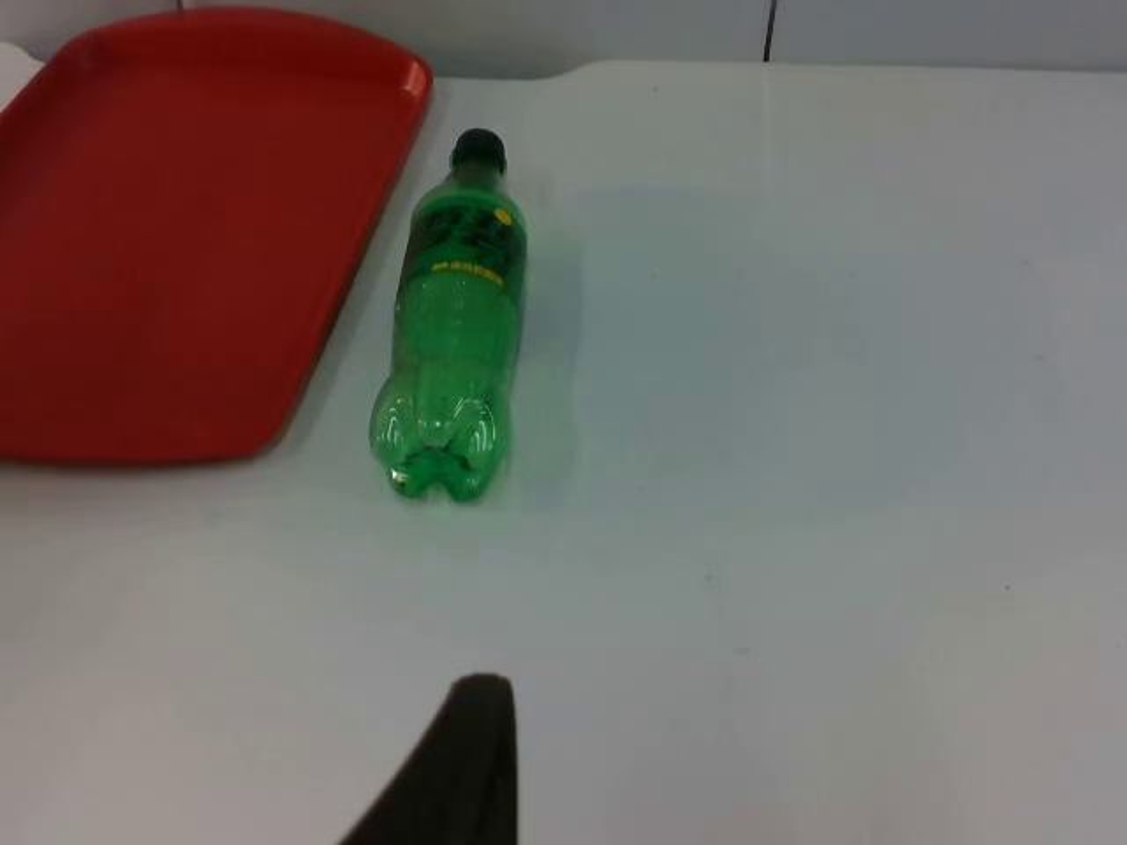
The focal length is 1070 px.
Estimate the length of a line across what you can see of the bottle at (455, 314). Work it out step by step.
Real span ≈ 6.1 cm
Opposite edges: (396, 303), (521, 328)
Span in the image = √((521 − 396)² + (328 − 303)²) = 127 px
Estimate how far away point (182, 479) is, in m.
0.499
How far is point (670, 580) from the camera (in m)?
0.461
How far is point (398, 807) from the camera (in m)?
0.085
